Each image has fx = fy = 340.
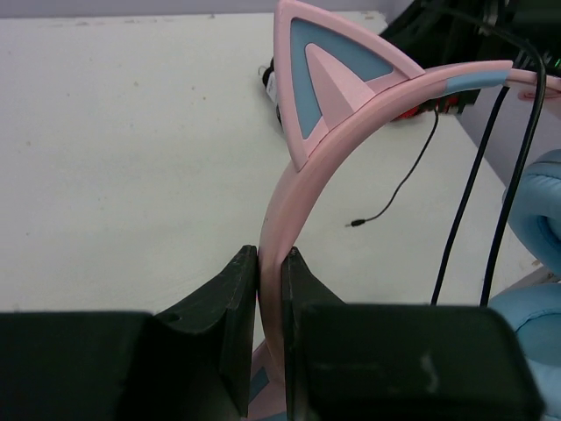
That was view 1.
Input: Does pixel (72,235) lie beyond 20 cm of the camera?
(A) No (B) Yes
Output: (B)
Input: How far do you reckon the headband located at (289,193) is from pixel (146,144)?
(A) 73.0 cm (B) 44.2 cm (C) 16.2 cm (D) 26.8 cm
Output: (B)
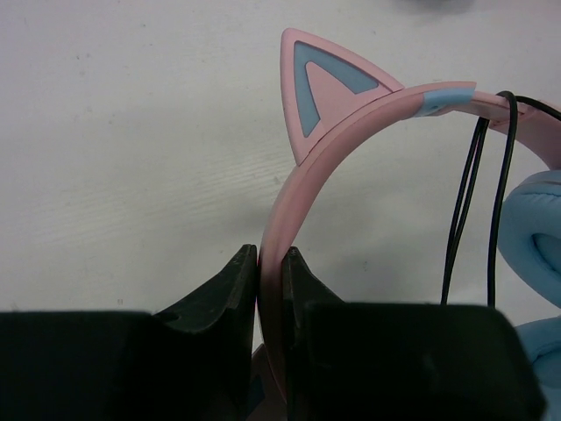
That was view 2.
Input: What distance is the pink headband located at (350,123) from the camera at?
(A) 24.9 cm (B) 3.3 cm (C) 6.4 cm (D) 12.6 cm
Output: (D)
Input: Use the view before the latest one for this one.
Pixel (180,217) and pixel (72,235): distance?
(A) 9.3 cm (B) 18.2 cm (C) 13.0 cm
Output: (C)
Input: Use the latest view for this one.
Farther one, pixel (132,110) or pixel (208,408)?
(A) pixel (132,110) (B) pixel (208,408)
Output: (A)
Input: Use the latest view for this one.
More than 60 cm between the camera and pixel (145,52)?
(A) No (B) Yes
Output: (A)
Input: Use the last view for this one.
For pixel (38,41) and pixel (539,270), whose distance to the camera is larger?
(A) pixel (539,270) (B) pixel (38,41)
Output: (B)
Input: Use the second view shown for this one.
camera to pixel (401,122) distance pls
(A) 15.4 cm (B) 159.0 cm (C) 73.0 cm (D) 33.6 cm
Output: (D)
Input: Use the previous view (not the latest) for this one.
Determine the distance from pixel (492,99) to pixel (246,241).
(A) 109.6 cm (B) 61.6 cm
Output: (B)
